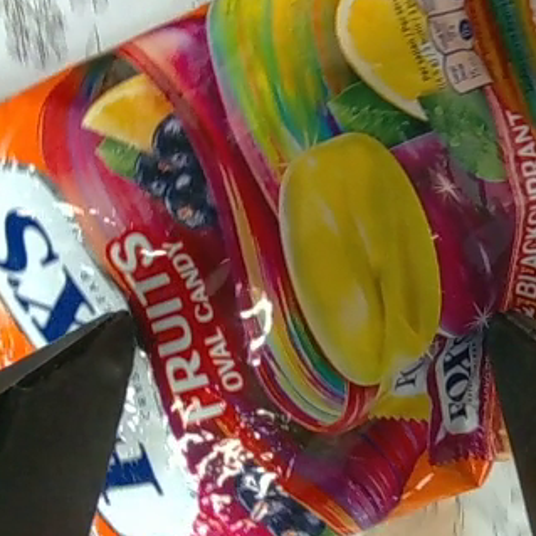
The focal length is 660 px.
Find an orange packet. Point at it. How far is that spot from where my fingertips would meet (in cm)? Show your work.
Where the fingertips would meet: pixel (310, 327), depth ≈ 14.9 cm
Orange packet: pixel (291, 254), depth ≈ 13.7 cm
Forward = object depth − fingertip depth = 13.7 − 14.9 = -1.2 cm
Right of the fingertips ≈ -0.4 cm
Down from the fingertips ≈ -1.7 cm
Distance = √(forward² + right² + down²) = √((-1.2)² + (-0.4)² + (-1.7)²) = 2.1 cm
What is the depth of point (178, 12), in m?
0.162
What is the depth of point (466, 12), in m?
0.133
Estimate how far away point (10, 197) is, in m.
0.149
